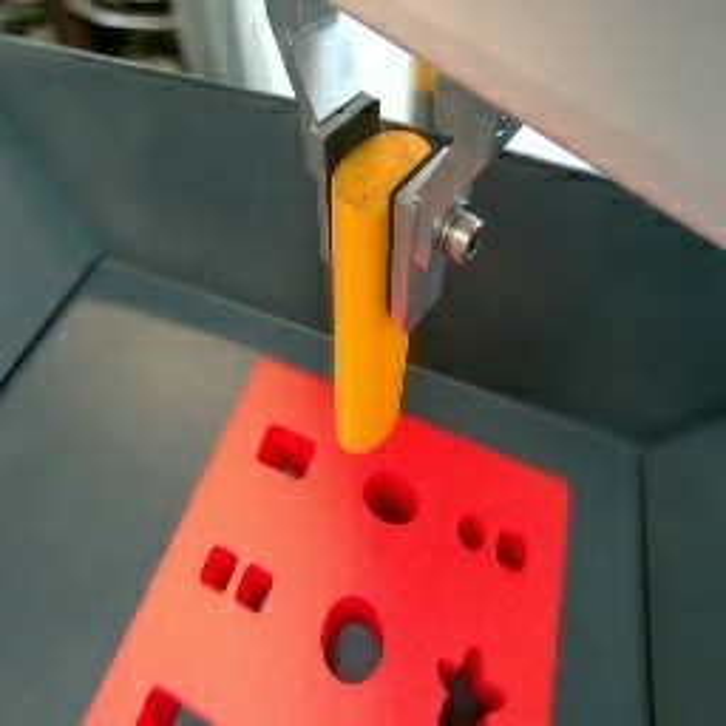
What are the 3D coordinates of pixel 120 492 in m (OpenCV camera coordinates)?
(-0.184, 0.076, 0.346)

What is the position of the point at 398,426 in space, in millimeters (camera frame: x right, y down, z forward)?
(31, 34, 313)

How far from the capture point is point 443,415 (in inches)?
14.75

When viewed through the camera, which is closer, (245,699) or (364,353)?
(364,353)

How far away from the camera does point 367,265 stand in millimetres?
127

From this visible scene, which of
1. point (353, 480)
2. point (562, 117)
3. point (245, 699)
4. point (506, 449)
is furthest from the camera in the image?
point (506, 449)

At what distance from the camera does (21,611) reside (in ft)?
1.003

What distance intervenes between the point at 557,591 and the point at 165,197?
0.387 m

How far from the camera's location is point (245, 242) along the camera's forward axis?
39.6 centimetres

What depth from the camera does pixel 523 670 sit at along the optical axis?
24.1 cm

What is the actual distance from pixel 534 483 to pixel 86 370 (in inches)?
15.09

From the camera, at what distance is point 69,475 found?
1.158 feet

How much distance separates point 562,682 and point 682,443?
16.4 centimetres

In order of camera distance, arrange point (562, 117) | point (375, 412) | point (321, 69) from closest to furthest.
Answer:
point (562, 117), point (321, 69), point (375, 412)

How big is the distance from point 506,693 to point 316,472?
0.147 m

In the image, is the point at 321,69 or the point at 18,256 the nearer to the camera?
the point at 321,69

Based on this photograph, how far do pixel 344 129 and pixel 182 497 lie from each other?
285 mm

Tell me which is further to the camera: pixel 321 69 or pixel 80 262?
pixel 80 262

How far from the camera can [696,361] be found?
12.20 inches

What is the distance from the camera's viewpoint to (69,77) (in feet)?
1.199

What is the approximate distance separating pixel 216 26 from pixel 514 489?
1.215 ft

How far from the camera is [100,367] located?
1.318ft

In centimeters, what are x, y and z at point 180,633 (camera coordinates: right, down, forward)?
(-10.0, 11.7, 25.2)
